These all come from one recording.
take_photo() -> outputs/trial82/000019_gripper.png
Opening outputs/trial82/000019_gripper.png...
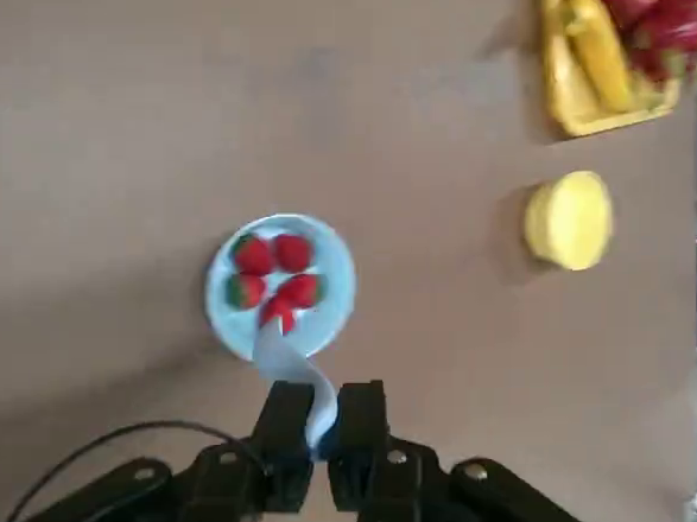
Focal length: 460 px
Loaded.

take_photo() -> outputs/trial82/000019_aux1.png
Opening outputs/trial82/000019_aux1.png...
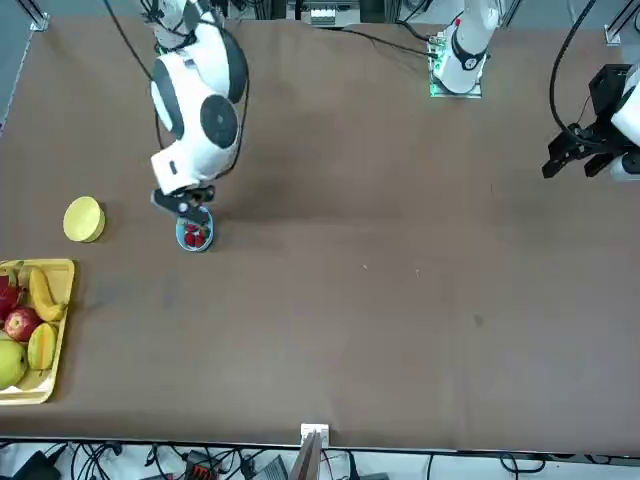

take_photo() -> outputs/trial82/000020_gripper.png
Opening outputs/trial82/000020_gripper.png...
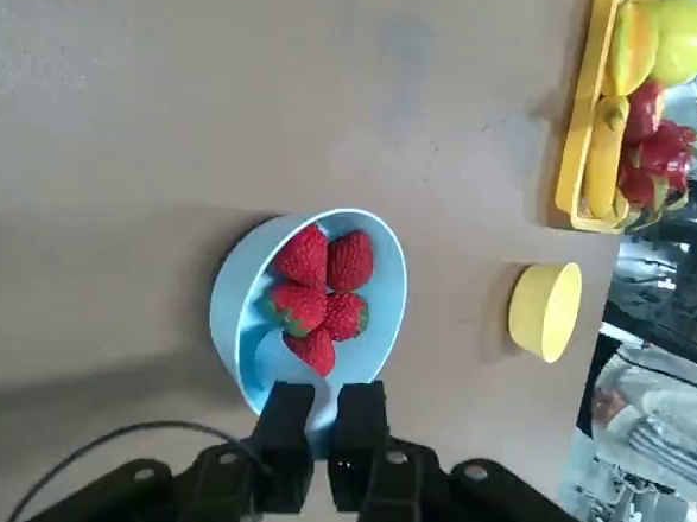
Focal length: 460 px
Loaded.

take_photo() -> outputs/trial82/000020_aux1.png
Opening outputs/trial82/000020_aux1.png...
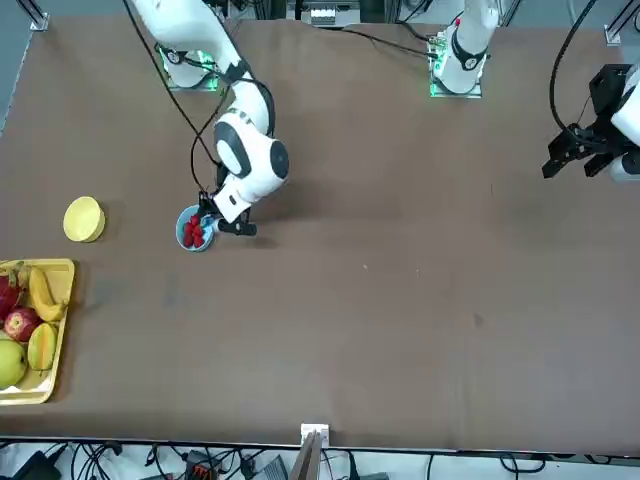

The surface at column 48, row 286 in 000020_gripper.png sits 19 centimetres from the camera.
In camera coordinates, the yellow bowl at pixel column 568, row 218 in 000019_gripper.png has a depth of 56 centimetres.
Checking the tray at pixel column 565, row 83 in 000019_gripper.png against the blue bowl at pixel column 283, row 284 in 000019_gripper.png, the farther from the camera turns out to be the tray.
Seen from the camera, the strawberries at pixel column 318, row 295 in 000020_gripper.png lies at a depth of 25 centimetres.
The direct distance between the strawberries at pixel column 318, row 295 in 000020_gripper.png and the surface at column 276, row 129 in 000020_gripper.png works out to 9 centimetres.
